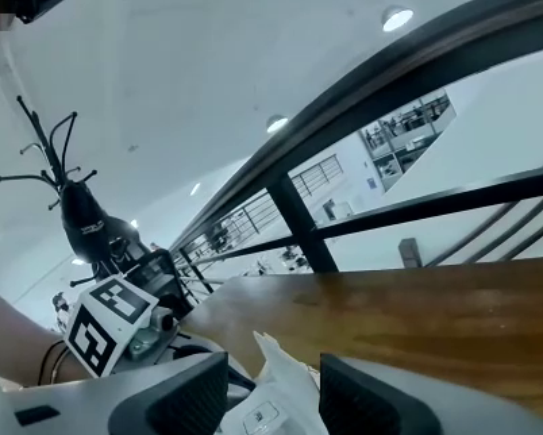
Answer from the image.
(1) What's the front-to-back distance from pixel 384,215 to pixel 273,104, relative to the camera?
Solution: 4.76 m.
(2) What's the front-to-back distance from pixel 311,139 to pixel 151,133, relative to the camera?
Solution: 3.16 m.
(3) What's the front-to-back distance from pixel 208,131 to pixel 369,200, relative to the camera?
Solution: 2.55 m.
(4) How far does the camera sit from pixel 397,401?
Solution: 0.04 m.
